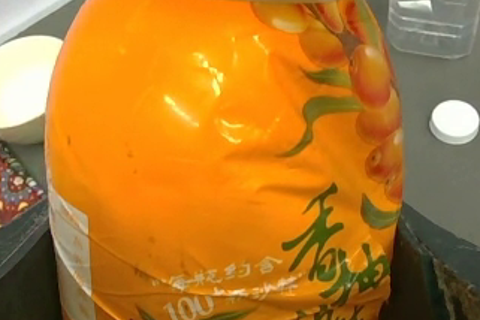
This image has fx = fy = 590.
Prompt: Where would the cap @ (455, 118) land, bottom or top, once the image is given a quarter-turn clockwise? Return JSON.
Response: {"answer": "bottom"}

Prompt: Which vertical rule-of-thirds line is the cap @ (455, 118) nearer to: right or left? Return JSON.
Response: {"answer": "right"}

